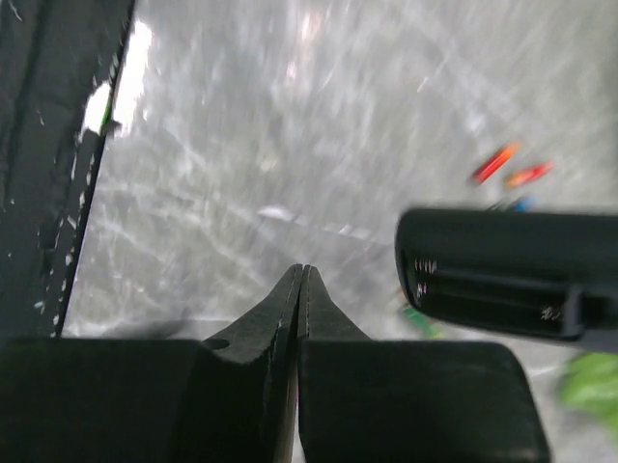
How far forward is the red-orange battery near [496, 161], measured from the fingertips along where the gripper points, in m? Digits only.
0.168
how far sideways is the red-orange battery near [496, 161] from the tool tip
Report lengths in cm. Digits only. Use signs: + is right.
15.6
